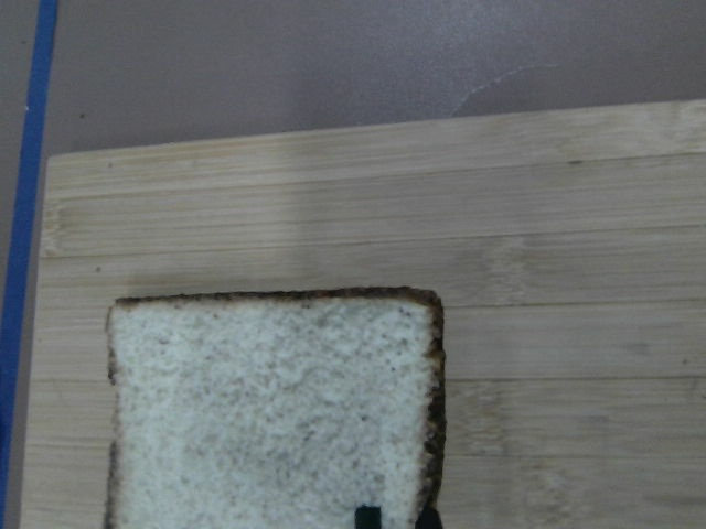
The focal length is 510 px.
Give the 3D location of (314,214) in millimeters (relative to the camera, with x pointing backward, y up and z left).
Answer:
(-176, 17, 14)

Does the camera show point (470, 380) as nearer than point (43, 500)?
Yes

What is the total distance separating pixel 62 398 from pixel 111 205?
0.237 feet

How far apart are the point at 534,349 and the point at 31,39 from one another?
0.251 m

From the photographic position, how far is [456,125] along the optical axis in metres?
0.172

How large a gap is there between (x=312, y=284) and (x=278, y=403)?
4.1 cm

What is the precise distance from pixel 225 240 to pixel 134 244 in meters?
0.036

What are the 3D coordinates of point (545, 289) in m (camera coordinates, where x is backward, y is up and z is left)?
(-0.158, -0.008, -0.059)

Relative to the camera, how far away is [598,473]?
14.8cm

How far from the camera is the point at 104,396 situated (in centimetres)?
18.0

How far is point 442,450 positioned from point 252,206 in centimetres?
10.2

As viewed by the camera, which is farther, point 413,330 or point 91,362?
point 91,362

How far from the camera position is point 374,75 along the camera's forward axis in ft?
0.645

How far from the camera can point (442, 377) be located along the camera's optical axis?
14.8cm

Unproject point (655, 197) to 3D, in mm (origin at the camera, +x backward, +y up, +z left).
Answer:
(-156, 20, -92)

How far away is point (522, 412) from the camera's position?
154 millimetres

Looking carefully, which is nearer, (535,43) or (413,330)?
(413,330)

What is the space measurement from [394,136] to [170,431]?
0.394 ft

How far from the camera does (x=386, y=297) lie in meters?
0.153

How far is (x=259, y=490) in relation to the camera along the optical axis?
14.9cm

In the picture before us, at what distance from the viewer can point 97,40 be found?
22.4 centimetres
